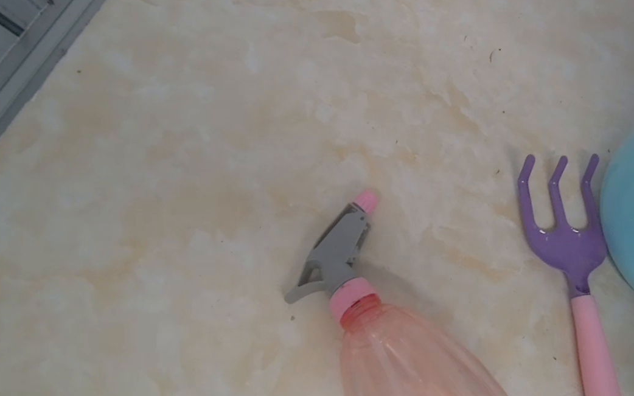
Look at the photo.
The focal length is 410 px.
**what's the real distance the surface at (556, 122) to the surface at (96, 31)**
36.4 centimeters

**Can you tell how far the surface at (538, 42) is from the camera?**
37.2 centimeters

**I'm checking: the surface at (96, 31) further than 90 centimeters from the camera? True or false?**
False

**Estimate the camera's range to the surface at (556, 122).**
34.1 centimeters

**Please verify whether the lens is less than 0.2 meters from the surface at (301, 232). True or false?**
False

